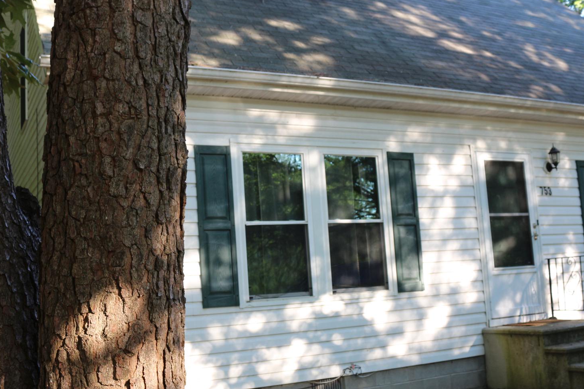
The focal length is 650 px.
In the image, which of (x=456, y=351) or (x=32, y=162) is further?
(x=32, y=162)

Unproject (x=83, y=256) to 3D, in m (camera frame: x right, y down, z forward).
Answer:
(-0.68, 0.20, 2.15)

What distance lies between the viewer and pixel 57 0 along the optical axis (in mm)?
2365

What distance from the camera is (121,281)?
84.8 inches

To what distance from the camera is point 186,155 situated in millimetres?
2339

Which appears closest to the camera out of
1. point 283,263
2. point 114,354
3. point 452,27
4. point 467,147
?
point 114,354

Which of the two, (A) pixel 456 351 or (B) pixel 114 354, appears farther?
(A) pixel 456 351

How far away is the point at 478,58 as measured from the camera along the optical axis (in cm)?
931

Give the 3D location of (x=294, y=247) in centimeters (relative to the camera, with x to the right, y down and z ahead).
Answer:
(2, 57, 697)

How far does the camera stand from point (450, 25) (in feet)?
33.7

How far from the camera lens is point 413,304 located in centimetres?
751

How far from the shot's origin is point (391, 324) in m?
7.33

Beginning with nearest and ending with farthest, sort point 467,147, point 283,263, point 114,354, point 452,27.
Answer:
point 114,354 → point 283,263 → point 467,147 → point 452,27

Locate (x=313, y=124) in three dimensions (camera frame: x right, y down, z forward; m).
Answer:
(0.24, -0.77, 7.28)

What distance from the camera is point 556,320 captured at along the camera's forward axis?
8286 millimetres

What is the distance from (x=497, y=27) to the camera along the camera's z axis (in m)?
11.0

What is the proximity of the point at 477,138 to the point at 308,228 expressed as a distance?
110 inches

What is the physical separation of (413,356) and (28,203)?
18.3 feet

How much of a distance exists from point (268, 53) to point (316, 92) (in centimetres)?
75

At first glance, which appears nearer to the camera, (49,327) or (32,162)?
(49,327)

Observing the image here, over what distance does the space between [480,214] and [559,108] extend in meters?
1.82

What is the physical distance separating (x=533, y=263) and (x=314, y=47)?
13.1 ft

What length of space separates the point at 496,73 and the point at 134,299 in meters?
7.86
